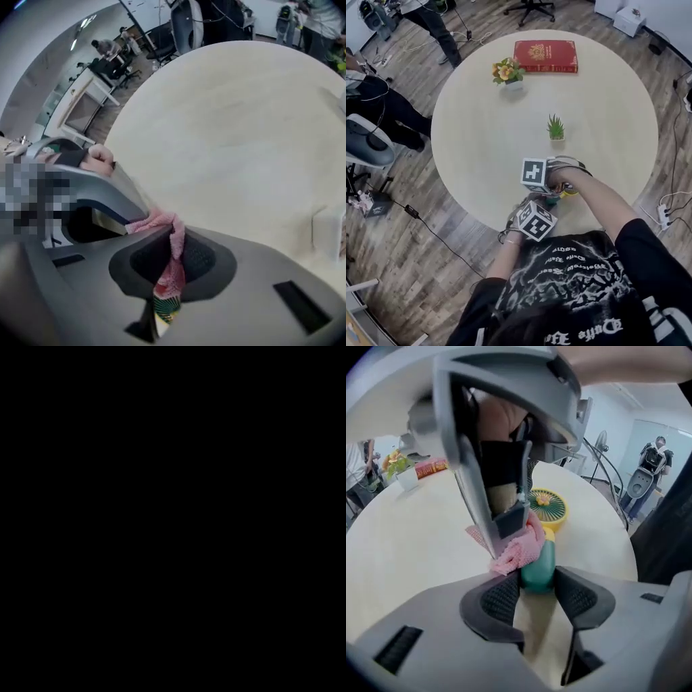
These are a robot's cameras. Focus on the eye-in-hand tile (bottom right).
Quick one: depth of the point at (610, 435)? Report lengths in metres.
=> 1.601 metres
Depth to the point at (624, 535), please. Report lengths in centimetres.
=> 14.2 centimetres
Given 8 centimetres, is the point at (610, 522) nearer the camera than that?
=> no
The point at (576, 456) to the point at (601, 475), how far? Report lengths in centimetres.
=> 189.5 centimetres
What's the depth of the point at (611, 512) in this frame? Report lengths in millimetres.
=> 195 millimetres
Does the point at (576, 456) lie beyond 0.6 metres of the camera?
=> yes
